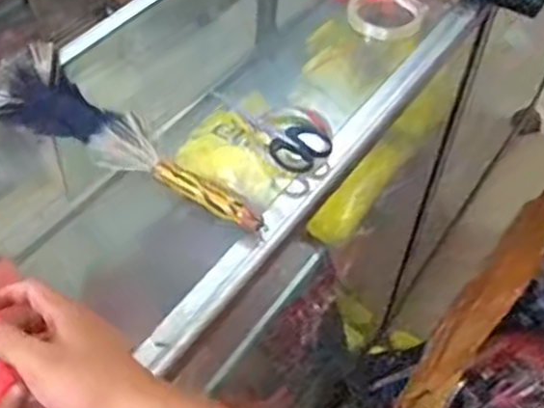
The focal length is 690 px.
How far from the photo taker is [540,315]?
100.3 cm

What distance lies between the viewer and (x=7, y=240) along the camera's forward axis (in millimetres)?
1903

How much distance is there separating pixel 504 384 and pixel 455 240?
1.165 m

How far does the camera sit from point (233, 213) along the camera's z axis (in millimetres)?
645

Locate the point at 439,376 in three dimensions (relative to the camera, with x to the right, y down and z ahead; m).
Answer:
(0.187, 0.193, 0.839)

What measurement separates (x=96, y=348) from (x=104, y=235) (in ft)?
2.538

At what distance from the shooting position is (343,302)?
61.80 inches

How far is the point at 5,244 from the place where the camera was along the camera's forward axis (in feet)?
6.237

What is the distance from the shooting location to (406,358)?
51.67 inches

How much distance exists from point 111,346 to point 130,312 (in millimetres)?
778

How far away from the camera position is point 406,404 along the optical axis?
816mm

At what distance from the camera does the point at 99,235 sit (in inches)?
47.94

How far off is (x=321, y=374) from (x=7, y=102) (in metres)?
0.811

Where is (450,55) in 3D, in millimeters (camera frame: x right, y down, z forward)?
(255, -215, 1007)

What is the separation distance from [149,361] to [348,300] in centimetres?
103.1

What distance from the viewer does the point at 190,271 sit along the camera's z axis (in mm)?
1220

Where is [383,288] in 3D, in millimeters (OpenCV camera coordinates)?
(238, 181, 1576)

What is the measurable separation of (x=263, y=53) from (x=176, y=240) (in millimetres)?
376
